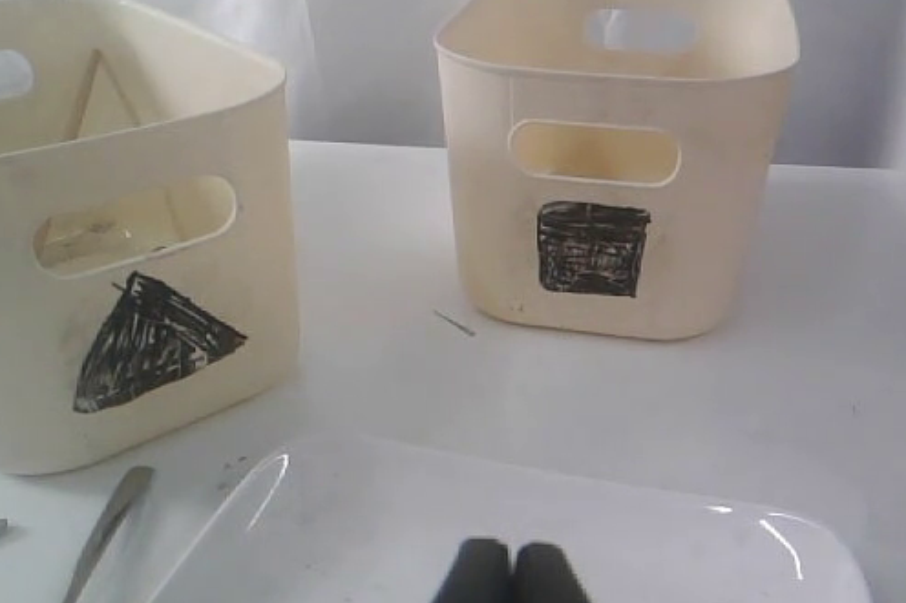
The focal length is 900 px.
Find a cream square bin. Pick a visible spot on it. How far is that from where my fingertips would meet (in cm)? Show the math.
Where the fingertips would meet: pixel (506, 601), depth ≈ 12.0 cm
Cream square bin: pixel (592, 251), depth ≈ 49.5 cm
Ahead = object depth - fingertip depth = 49.5 - 12.0 = 37.5 cm
Right of the fingertips ≈ 4.6 cm
Down from the fingertips ≈ -9.3 cm
Straight-line distance = √(ahead² + right² + down²) = √(37.5² + 4.6² + (-9.3)²) = 38.9 cm
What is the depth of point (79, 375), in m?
0.402
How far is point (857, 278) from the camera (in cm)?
59.5
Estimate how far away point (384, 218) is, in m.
0.675
